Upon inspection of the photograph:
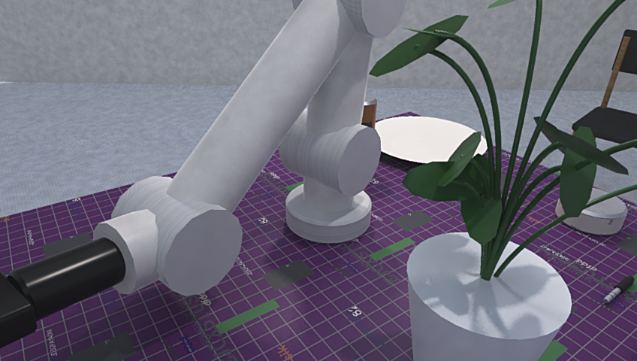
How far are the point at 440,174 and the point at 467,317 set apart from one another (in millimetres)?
107

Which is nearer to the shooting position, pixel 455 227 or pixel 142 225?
pixel 142 225

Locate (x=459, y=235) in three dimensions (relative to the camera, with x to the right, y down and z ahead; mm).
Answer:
(132, 51, 413)

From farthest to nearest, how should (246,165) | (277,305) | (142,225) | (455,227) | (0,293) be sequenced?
(455,227) → (277,305) → (246,165) → (142,225) → (0,293)

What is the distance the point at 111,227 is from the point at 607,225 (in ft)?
2.01

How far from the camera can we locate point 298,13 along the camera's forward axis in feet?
1.55

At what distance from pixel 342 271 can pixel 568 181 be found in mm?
317

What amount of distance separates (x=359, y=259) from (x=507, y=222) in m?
0.26

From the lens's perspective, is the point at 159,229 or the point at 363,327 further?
the point at 363,327

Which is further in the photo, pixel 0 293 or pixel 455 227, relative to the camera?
pixel 455 227

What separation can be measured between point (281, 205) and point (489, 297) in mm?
380

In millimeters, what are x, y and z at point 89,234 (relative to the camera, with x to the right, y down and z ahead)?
(-310, 73, 597)

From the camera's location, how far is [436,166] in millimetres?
314

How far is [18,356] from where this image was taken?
0.42 metres

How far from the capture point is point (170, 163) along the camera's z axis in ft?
8.83

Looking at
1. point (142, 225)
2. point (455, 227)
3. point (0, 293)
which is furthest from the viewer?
point (455, 227)

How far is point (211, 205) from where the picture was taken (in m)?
0.43

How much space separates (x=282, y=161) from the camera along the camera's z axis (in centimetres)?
58.8

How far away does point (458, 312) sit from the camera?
327 millimetres

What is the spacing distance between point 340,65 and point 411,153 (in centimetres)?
36.2

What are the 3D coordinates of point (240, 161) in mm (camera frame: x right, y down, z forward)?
(-78, -19, 442)

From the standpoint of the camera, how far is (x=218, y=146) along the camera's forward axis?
0.44 metres

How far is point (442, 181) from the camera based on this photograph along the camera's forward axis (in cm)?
30.5
